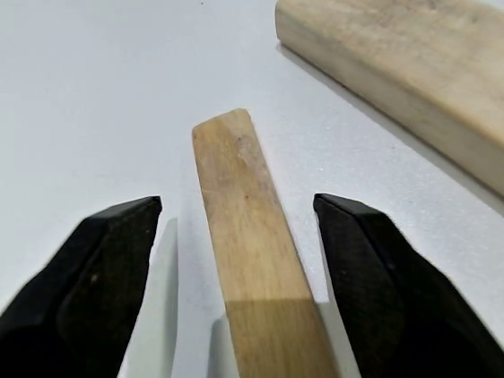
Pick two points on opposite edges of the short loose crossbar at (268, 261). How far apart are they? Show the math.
True size ≈ 2.6 cm
Endpoints: (219, 277), (297, 253)
Size in the image = √((297 − 219)² + (277 − 253)²) = 82 px
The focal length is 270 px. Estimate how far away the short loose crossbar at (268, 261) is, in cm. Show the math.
Depth = focal length × true size / size in the image = 270 × 2.6 / 82 = 8.6 cm
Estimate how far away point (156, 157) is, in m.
0.116
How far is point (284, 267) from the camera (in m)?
0.085
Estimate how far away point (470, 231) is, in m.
0.082
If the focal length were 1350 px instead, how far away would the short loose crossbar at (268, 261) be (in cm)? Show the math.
Depth = focal length × true size / size in the image = 1350 × 2.6 / 82 = 42.8 cm
